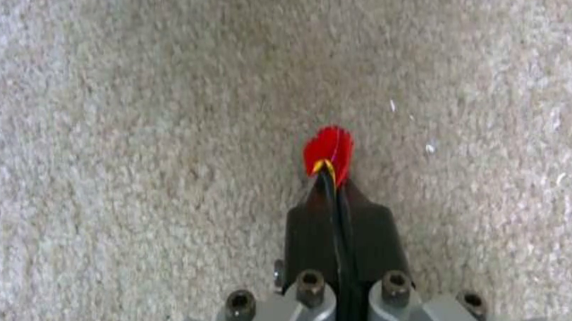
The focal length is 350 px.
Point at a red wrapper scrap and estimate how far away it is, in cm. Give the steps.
Location: (329, 153)
Opposite edges: (305, 144), (350, 162)
Size in the image = √((350 − 305)² + (162 − 144)²) = 48 px
Real size ≈ 1.7 cm
Depth = focal length × real size / size in the image = 350 × 1.7 / 48 = 12.4 cm
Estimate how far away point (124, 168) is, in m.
0.137
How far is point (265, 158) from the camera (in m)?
0.133
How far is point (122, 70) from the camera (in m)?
0.139
